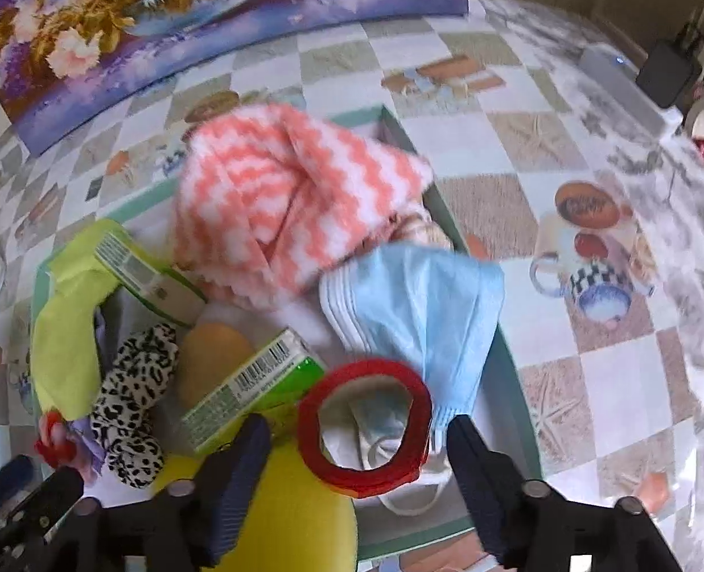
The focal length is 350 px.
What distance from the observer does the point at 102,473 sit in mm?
164

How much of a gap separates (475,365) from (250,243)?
0.369 ft

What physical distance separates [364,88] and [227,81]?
13.7 centimetres

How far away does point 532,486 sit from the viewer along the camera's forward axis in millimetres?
69

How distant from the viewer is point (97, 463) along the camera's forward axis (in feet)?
0.465

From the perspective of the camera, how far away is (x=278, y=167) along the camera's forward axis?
0.185m

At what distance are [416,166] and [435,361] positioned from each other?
3.53 inches

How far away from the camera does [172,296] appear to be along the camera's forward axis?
6.43 inches

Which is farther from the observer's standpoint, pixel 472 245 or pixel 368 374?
pixel 472 245

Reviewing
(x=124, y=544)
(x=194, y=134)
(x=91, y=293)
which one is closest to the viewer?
(x=124, y=544)

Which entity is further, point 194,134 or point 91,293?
point 91,293

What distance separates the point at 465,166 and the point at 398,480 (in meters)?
0.189

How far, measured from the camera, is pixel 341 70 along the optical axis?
25.8 cm

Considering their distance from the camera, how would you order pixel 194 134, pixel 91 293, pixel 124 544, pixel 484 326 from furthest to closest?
pixel 91 293 > pixel 194 134 > pixel 484 326 > pixel 124 544

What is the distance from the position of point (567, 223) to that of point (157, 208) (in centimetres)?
27.1

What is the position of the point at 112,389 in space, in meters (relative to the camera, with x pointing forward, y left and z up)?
(0.144, 0.124, -0.049)

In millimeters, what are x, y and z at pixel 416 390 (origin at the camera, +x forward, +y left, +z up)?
(131, -25, -41)

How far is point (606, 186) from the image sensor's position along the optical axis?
0.645 feet

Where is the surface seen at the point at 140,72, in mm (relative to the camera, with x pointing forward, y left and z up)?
(292, 238, 253)

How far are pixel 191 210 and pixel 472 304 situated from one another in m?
0.137

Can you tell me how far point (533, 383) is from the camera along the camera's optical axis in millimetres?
161

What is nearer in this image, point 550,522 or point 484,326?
point 550,522

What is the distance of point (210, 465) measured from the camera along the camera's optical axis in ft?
0.261
